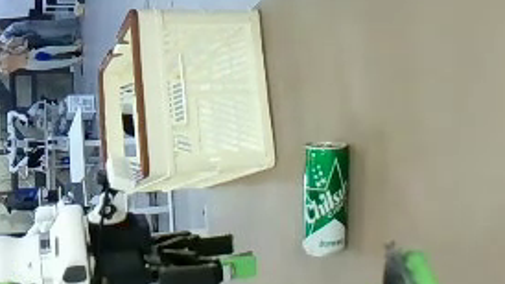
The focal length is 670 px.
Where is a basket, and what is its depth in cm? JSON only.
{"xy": [199, 102], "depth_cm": 86.9}
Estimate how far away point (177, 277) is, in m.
0.683
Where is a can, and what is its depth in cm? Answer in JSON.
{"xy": [325, 196], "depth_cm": 71.1}
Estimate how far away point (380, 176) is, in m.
0.672
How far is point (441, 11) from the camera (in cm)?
56.0
